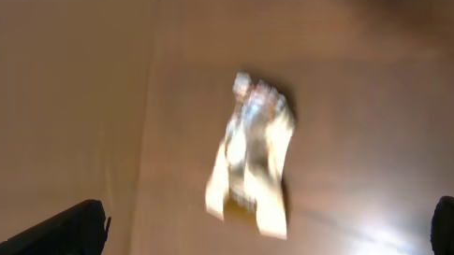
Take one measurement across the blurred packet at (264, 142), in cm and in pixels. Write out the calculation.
Actual size ≈ 18.7 cm
Endpoints: (246, 210), (278, 92)
Size in the image = √((278 − 246)² + (210 − 92)²) = 122 px
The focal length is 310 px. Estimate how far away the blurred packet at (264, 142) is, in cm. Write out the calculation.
Distance from the camera = focal length × actual size ÷ size in the image = 310 × 18.7 ÷ 122 = 47.5 cm
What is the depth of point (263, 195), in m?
0.437
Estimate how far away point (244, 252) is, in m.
0.492
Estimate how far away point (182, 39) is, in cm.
58.5
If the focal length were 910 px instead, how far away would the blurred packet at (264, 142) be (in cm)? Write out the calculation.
Distance from the camera = focal length × actual size ÷ size in the image = 910 × 18.7 ÷ 122 = 139.5 cm
